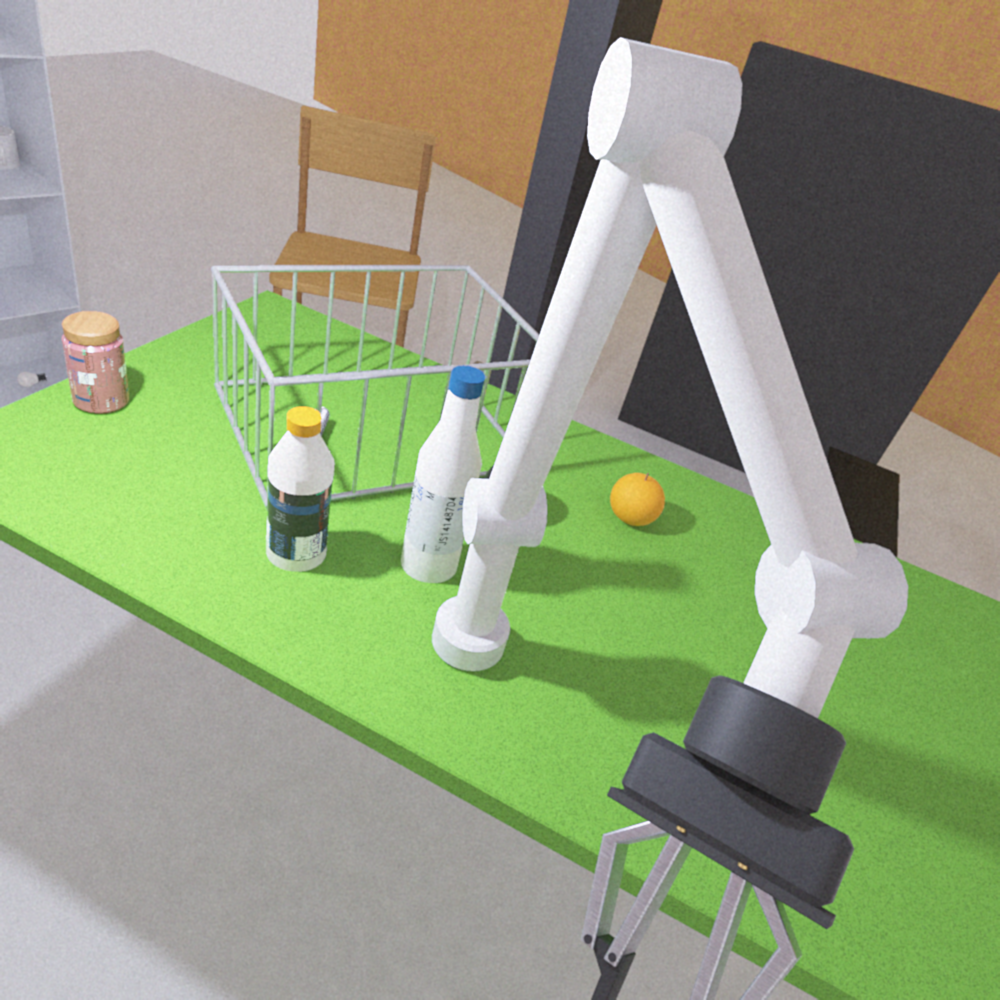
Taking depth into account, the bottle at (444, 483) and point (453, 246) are 356.8 cm apart.
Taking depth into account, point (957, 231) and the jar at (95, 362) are 231.0 cm apart.
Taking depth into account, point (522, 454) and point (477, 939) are 119.0 cm apart.
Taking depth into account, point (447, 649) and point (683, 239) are 43.7 cm apart.
